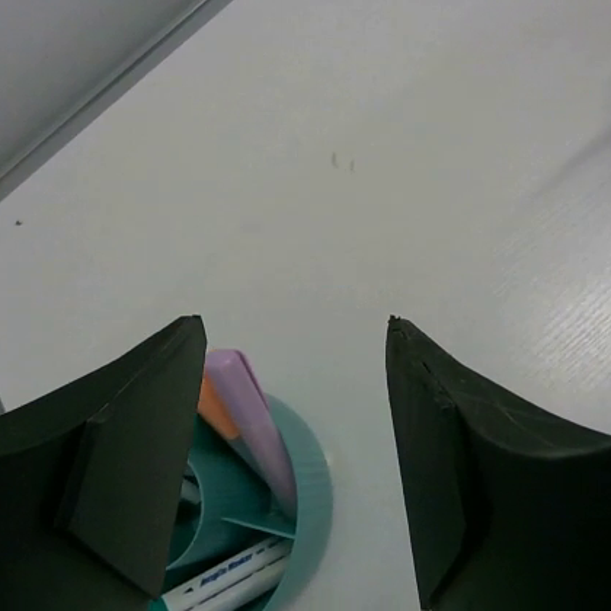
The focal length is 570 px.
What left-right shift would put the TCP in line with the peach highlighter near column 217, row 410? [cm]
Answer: 4.6 cm to the left
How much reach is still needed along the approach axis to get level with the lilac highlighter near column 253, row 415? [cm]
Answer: 4.8 cm
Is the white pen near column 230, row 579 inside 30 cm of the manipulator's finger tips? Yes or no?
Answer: yes
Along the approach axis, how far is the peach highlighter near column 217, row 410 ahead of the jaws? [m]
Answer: 0.055 m
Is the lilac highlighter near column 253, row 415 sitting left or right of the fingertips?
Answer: left
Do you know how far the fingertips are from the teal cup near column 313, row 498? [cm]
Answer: 21.4 cm
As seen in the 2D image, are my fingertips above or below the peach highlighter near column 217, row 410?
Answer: above
